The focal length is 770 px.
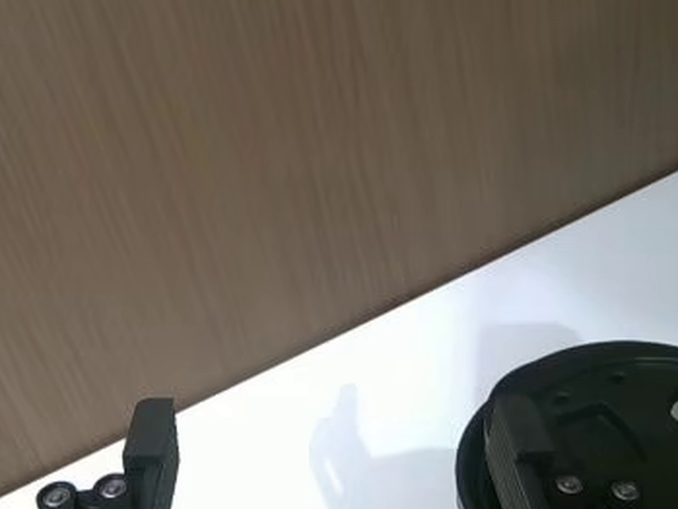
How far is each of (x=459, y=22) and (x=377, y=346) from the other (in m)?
0.18

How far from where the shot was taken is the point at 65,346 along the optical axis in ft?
1.24

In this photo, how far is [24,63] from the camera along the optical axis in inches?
12.83

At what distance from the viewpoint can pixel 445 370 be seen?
0.40 m

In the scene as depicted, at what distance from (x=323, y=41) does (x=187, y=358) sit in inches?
7.17

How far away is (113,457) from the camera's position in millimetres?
398

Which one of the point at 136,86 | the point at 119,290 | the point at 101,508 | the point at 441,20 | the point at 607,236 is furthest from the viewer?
the point at 607,236

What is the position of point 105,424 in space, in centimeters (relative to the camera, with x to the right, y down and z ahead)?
(-12.5, 9.1, 40.4)

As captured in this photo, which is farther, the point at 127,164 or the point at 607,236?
the point at 607,236

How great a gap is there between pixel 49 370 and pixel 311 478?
14.4 cm

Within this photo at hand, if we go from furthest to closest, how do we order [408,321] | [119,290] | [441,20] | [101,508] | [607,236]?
1. [607,236]
2. [408,321]
3. [441,20]
4. [119,290]
5. [101,508]

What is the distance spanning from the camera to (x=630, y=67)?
1.608 ft

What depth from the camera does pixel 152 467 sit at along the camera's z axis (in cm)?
15.6

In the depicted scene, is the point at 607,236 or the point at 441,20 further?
the point at 607,236

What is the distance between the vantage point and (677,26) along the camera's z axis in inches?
19.55

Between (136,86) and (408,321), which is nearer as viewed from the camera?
(136,86)

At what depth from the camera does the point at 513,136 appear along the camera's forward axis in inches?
18.36

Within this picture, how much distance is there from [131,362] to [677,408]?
281 millimetres

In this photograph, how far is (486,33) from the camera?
432 millimetres

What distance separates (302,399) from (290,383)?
0.056 ft

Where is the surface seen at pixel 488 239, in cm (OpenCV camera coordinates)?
(9.4, -0.9, 48.7)

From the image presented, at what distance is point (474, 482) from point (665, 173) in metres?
0.41

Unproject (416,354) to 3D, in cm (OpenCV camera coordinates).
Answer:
(4.2, 5.5, 41.8)
